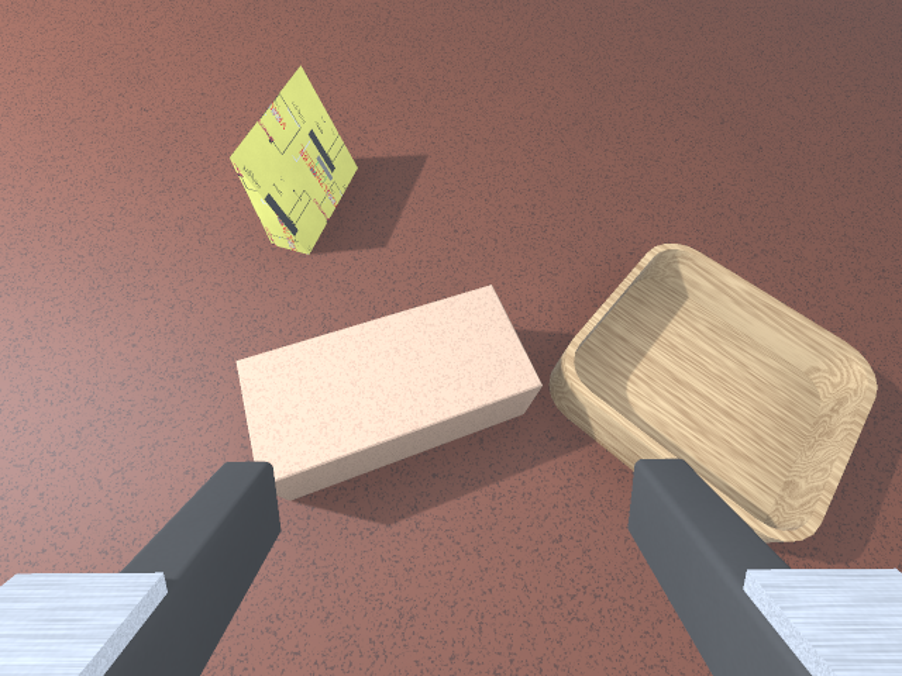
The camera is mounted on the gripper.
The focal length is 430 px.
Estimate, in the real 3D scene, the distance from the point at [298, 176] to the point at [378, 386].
176 mm

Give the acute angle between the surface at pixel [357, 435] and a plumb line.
90 deg

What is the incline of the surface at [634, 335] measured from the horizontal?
0 deg

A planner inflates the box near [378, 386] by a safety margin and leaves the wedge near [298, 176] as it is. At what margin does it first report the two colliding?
99 mm

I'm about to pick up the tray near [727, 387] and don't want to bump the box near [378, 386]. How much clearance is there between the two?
22 mm

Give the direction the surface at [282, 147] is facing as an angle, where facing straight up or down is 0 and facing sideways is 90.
69 deg

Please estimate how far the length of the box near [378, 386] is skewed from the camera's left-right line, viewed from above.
21 deg

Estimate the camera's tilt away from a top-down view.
27 deg

